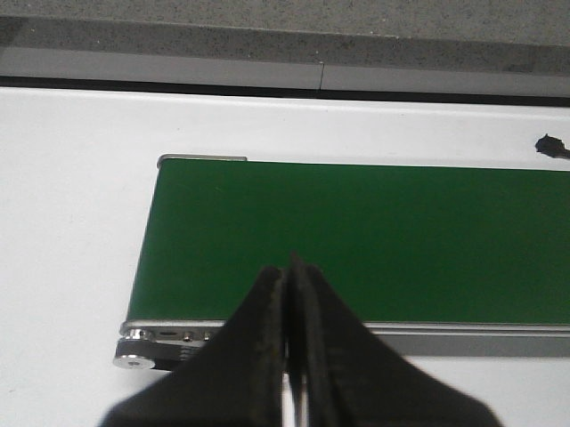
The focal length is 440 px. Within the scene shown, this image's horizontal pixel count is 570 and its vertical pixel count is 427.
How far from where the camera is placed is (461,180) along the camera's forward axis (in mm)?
402

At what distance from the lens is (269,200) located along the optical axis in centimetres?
37.5

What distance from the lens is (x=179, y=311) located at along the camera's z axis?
31.0cm

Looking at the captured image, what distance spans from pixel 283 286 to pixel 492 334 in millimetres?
287

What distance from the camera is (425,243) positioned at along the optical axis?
358 mm

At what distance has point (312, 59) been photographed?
51.1cm

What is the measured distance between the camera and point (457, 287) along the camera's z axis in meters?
0.336

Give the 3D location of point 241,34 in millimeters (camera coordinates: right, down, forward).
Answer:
(-48, -177, 483)

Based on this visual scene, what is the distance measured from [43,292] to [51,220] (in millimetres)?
76

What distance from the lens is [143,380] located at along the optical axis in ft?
1.139

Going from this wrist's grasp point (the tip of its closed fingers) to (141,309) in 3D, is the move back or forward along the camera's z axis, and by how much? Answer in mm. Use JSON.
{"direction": "forward", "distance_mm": 192}

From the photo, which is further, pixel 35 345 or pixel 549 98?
pixel 549 98

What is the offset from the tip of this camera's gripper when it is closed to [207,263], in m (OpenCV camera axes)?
(-0.059, 0.019, 0.219)

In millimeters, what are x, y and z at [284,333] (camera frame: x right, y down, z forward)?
(0, 29, 93)

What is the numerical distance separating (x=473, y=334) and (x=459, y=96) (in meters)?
0.354

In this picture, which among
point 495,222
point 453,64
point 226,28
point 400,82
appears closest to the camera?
point 495,222

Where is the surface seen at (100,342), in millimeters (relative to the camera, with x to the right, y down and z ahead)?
(-151, 120, 361)

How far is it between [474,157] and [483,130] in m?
0.052

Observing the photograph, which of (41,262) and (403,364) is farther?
(41,262)

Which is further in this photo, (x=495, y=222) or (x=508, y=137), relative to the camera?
(x=508, y=137)

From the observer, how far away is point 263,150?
50.1cm

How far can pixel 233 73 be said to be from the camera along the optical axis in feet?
1.759

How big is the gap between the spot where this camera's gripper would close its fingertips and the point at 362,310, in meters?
0.217

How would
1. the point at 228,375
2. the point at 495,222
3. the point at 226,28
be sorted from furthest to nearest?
the point at 226,28 > the point at 495,222 > the point at 228,375

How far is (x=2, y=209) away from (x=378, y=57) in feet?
1.401

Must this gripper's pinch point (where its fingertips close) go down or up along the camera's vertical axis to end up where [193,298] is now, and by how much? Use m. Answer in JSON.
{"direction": "down", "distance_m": 0.041}

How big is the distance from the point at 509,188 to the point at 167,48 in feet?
1.258
